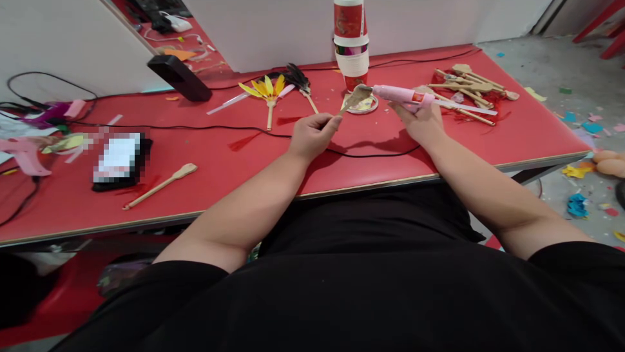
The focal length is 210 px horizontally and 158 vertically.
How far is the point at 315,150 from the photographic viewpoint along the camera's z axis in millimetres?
414

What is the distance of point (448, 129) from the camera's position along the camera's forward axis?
1.411 feet

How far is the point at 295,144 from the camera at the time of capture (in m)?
0.411

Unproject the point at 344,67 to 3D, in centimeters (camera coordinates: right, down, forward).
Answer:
(7.5, -33.0, 48.7)

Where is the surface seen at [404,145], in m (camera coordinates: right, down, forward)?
(0.200, -0.089, 0.432)

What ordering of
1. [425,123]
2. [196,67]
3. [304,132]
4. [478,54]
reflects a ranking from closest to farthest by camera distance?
[425,123] < [304,132] < [478,54] < [196,67]

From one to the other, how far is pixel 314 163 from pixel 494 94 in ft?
1.648

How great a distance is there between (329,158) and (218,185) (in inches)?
9.81

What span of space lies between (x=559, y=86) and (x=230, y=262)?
94.12 inches

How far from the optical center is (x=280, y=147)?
0.532 metres

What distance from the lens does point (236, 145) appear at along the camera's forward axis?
55.7 cm

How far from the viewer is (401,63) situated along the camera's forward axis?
60.2 centimetres

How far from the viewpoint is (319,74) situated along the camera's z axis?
651 millimetres

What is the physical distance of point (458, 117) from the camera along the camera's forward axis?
17.01 inches

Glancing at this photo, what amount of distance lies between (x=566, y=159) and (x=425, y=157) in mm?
324

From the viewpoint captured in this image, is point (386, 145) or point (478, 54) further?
point (478, 54)

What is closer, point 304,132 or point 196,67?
point 304,132

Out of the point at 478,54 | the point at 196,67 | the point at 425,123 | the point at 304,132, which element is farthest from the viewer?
the point at 196,67

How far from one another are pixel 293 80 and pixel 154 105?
398 millimetres

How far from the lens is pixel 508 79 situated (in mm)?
457

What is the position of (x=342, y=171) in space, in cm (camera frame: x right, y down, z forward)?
(8.8, -1.9, 60.9)

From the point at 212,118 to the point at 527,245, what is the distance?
2.457 ft
